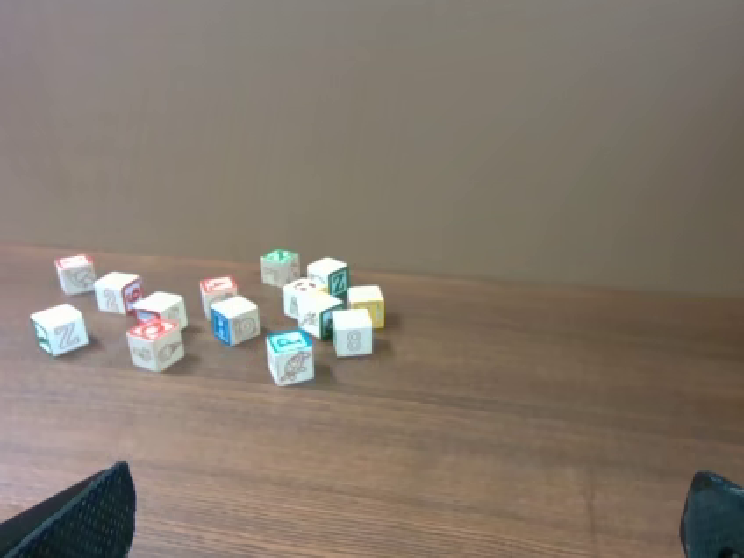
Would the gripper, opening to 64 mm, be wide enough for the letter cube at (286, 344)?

yes

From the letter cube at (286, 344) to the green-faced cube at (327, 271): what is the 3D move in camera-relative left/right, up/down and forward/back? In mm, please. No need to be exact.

right 14 mm, then up 60 mm, then forward 119 mm

